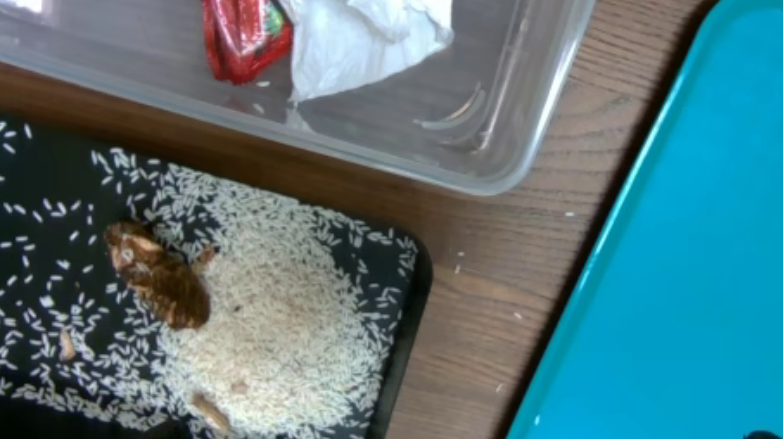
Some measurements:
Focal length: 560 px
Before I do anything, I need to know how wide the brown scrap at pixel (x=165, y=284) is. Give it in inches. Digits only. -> 1.1
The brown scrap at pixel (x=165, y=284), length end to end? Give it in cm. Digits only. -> 7.4
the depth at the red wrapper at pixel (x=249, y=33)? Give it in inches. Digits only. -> 10.9
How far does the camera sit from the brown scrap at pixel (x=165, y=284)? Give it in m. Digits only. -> 0.304
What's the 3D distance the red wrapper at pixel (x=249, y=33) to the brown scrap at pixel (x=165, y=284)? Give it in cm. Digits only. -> 14.1
